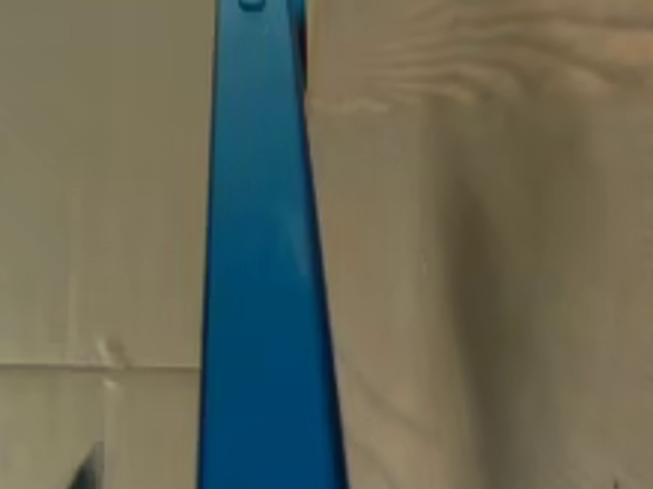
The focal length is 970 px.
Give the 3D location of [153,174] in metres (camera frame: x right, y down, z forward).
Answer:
(-0.165, -0.066, 0.908)

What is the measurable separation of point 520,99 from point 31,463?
0.674 m

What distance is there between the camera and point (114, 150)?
35.32 inches

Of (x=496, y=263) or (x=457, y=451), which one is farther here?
(x=457, y=451)

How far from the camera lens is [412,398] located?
0.575 meters

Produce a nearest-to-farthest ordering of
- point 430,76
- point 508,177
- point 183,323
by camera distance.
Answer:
point 508,177 → point 430,76 → point 183,323

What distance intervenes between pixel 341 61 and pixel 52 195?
0.992 ft

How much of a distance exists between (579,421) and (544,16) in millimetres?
170

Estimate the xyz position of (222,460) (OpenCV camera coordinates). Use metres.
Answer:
(-0.008, 0.017, 0.075)

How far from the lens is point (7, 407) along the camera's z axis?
914mm

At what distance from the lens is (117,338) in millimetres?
925

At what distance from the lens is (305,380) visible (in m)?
0.079

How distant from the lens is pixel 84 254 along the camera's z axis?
2.975ft

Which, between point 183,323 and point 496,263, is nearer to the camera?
point 496,263

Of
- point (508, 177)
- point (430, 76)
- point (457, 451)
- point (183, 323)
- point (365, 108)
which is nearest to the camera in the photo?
point (508, 177)

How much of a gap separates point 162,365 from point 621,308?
0.654 metres

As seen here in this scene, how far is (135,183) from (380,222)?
1.069ft

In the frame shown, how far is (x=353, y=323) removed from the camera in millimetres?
731

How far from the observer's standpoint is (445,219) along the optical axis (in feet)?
1.754

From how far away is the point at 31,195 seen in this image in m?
0.888

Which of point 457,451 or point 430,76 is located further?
point 430,76

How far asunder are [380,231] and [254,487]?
0.595 m

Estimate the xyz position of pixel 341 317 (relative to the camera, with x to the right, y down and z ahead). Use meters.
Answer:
(0.010, 0.057, 0.764)
